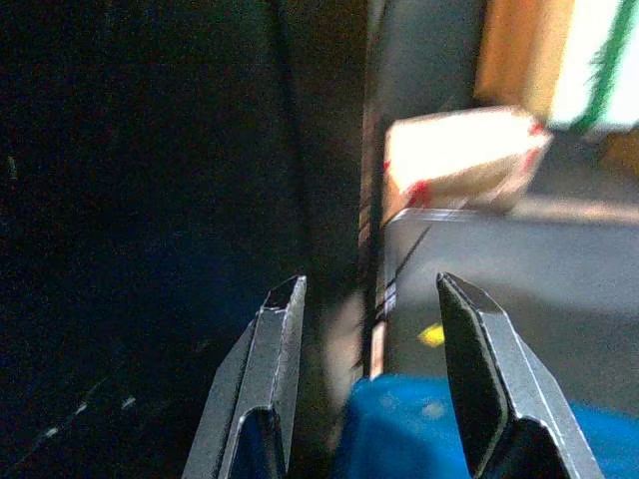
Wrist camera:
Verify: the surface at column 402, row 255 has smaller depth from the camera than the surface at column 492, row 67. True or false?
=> false
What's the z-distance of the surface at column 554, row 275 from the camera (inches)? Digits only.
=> 18.9
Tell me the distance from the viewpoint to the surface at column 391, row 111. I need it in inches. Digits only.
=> 14.4
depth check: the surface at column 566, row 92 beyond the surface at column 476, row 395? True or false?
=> true
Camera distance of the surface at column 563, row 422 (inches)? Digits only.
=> 2.6
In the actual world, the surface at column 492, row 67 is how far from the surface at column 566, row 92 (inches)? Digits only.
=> 2.2
